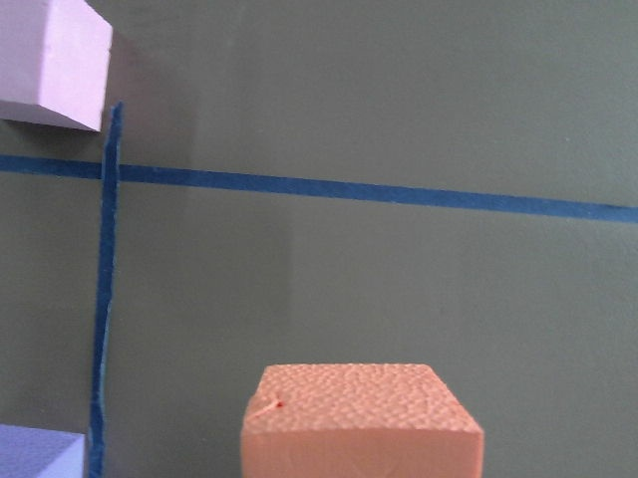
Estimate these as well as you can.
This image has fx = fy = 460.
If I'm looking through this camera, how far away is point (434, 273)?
273 millimetres

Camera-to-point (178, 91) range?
272 millimetres

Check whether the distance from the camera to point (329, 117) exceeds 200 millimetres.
yes

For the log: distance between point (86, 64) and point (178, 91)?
49 millimetres

